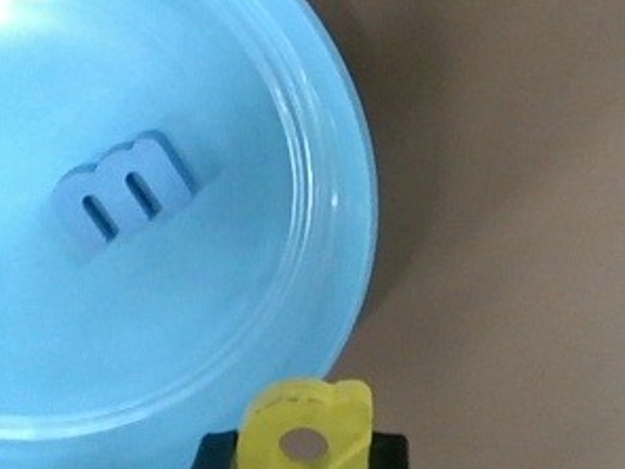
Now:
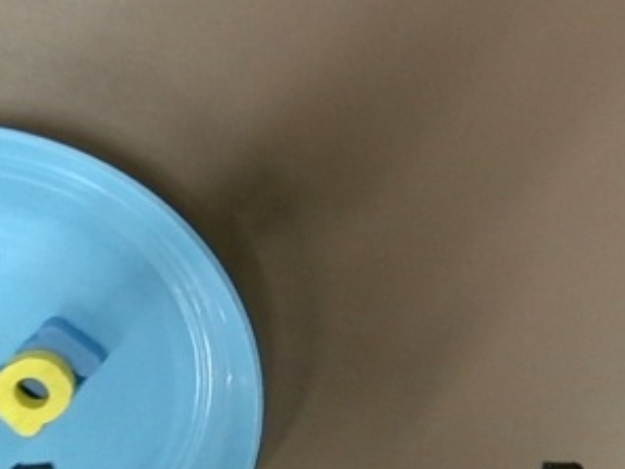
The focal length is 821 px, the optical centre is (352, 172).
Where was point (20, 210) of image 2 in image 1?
out of view
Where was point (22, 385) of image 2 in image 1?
[91, 200]
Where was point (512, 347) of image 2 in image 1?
out of view
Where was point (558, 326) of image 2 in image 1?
out of view
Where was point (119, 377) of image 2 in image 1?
[208, 207]
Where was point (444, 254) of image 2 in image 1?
[610, 104]
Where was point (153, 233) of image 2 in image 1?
[265, 21]
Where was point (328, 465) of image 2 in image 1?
[429, 339]
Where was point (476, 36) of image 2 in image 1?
out of view
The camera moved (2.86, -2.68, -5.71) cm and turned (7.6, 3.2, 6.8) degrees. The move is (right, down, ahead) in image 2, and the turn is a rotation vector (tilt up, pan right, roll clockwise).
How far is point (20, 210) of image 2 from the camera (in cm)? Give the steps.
Match in image 1: out of view, so can't triangulate
Depth by eye: about 26.6 cm
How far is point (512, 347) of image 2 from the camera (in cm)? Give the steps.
Match in image 1: out of view, so can't triangulate
Depth by eye: about 32.5 cm
